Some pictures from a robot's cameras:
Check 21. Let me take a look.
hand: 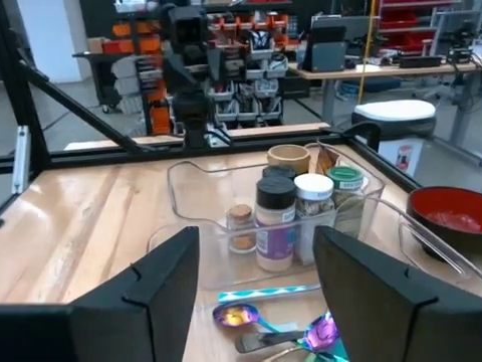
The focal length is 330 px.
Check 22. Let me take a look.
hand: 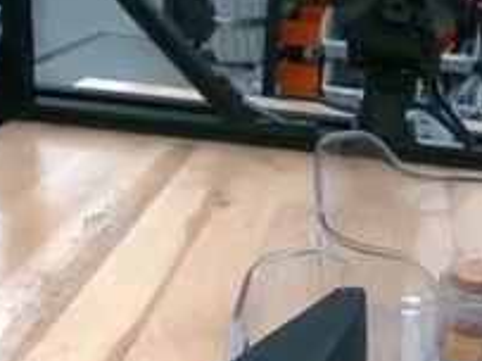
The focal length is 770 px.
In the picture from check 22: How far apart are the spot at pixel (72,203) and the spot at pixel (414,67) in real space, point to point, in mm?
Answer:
320
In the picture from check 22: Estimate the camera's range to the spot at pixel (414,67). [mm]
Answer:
707
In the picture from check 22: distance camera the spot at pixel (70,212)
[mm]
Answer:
600
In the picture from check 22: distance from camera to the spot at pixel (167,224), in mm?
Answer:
588
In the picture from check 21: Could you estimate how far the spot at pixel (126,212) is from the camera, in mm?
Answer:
551
